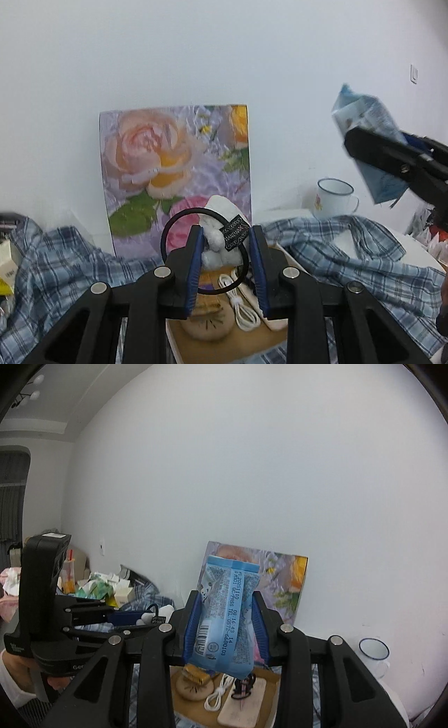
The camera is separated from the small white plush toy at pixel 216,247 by 12.2 centimetres.
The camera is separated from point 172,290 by 7.5 centimetres.
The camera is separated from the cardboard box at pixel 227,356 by 22.6 centimetres.
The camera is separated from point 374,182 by 10.2 centimetres.
